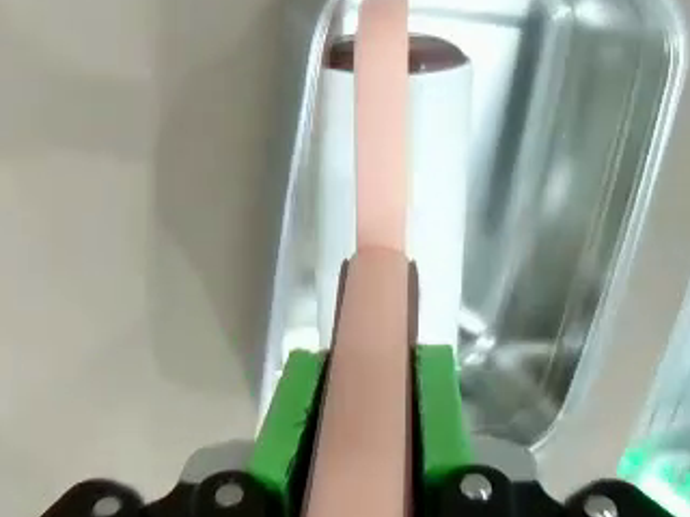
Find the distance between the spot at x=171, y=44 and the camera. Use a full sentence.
The camera sees the spot at x=171, y=44 at a depth of 23.2 cm.
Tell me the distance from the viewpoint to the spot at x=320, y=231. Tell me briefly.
The spot at x=320, y=231 is at a depth of 20.6 cm.
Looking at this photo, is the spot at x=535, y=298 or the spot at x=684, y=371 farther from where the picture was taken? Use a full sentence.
Of the two, the spot at x=535, y=298 and the spot at x=684, y=371, the farther is the spot at x=684, y=371.
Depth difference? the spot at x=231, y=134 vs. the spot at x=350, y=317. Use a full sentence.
In this image, the spot at x=231, y=134 is behind the spot at x=350, y=317 by roughly 10.1 cm.
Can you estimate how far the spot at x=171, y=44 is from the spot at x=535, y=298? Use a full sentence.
The segment joining the spot at x=535, y=298 and the spot at x=171, y=44 has a length of 17.4 cm.
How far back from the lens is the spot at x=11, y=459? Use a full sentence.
The camera sees the spot at x=11, y=459 at a depth of 28.2 cm.
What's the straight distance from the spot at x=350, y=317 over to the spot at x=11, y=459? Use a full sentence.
The Euclidean distance from the spot at x=350, y=317 to the spot at x=11, y=459 measures 19.7 cm.
